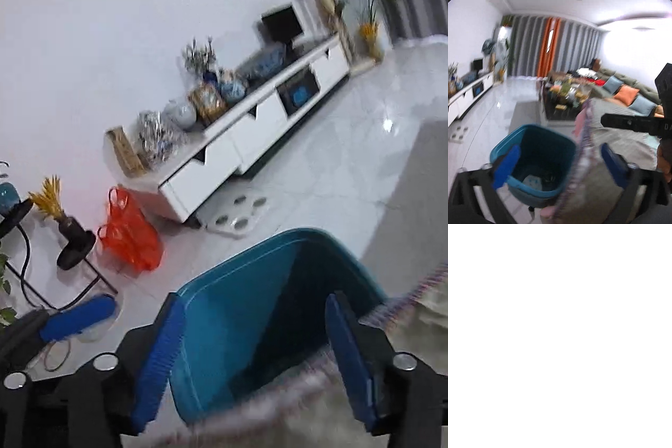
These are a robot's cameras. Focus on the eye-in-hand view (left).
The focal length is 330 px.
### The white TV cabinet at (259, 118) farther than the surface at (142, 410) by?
1.70 m

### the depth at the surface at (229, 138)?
1.67 m

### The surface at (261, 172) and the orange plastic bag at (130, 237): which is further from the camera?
the surface at (261, 172)

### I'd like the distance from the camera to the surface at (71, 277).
1.50 m

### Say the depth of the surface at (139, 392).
0.07 m

